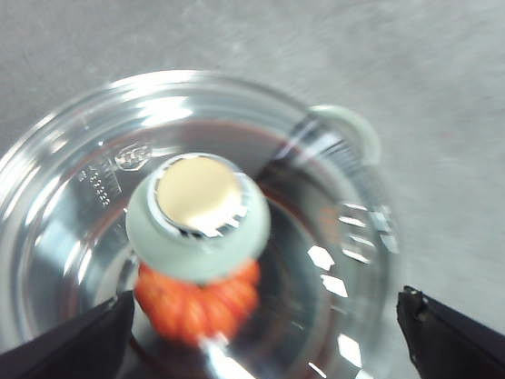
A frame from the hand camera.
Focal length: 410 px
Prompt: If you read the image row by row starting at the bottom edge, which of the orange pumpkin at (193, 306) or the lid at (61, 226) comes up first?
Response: The orange pumpkin

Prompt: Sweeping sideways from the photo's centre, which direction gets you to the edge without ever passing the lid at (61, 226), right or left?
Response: Right

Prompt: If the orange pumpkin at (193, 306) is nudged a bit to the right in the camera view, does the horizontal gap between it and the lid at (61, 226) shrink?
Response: No

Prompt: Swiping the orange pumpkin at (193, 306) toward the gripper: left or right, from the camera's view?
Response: Right

